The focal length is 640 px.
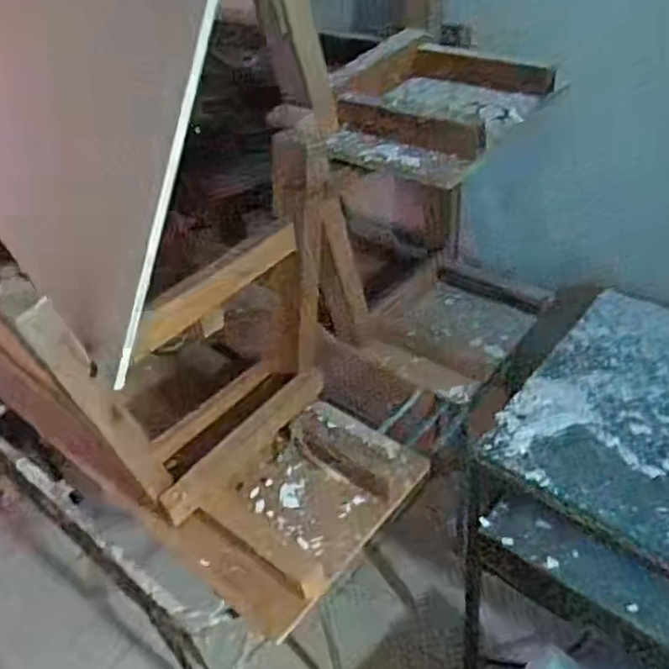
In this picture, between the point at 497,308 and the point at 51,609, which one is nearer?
the point at 497,308

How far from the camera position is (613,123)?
965 mm

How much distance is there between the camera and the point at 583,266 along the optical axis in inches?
42.89

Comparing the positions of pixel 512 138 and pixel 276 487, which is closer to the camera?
pixel 276 487

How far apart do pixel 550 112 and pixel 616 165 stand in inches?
5.57

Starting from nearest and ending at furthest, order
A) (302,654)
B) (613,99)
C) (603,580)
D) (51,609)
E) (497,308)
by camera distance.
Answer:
(603,580) → (613,99) → (497,308) → (302,654) → (51,609)

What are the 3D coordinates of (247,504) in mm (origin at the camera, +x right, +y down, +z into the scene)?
(-116, 226, 848)

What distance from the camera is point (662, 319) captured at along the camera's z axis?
0.945 meters

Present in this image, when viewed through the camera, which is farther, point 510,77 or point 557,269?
point 557,269

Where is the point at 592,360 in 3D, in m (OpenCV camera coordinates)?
(0.369, 0.038, 0.913)

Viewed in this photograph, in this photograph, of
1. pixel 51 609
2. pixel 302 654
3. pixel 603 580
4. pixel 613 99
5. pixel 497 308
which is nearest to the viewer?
pixel 603 580

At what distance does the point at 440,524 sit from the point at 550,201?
2.724 feet

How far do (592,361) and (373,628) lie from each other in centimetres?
89.2

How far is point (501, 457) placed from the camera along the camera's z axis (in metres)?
0.802

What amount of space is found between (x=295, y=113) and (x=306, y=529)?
516 millimetres

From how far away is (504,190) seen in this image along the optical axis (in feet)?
3.822

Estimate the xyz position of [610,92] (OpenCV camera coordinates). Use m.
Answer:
(0.411, -0.360, 0.949)

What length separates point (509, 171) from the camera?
1.143m

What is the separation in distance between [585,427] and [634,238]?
34.8 centimetres

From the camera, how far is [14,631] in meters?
1.689

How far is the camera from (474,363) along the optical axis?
1011 millimetres

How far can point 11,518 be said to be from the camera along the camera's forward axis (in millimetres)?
1701

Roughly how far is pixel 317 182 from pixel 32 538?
1418 millimetres
